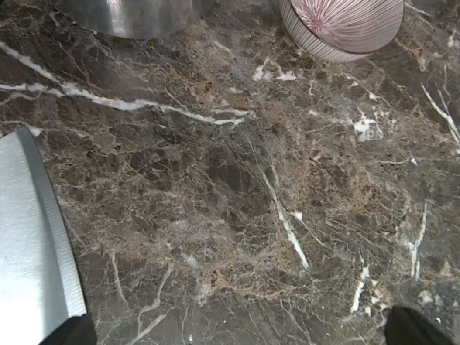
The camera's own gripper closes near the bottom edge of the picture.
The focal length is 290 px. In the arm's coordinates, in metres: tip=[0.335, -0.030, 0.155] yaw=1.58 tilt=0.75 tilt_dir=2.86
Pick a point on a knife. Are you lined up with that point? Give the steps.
Knife: pixel (13, 255)
Where the gripper would land, going straight down: (187, 278)
Gap right in the picture: about -0.121 m
Gap up in the picture: about 0.018 m
Picture right, in the arm's axes = (cos(yaw), sin(yaw)) = (cos(1.58), sin(1.58)) = (-0.009, 1.000)
Picture up, in the arm's axes = (-sin(yaw), cos(yaw)) = (-1.000, -0.009)
Move = gap right * picture right + gap up * picture up = -0.121 * (-0.009, 1.000) + 0.018 * (-1.000, -0.009) = (-0.017, -0.121) m
Goal = tip + move = (0.335, -0.030) + (-0.017, -0.121) = (0.318, -0.151) m
Length of the move = sqrt((-0.017)^2 + (-0.121)^2) = 0.122 m
Lined up (within 0.02 m)? 0.122 >= 0.02, so no
